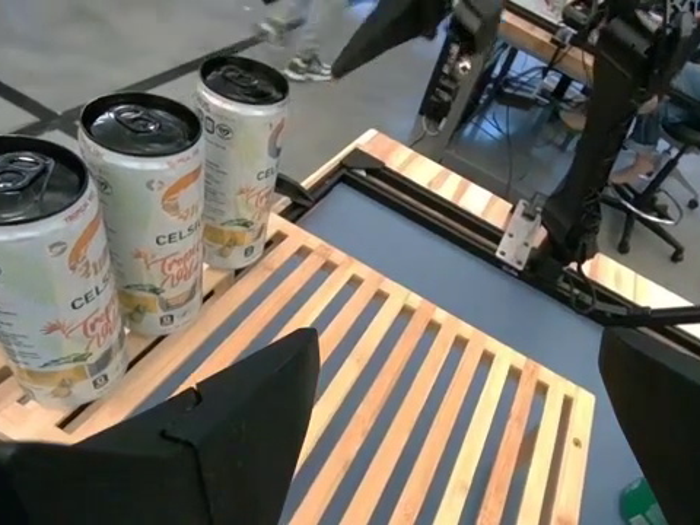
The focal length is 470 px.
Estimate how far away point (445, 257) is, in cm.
77.9
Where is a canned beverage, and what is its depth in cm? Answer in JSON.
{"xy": [25, 231], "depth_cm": 19.1}
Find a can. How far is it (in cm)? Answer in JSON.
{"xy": [242, 89], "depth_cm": 28.4}
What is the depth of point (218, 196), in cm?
31.2
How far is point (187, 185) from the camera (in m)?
0.250
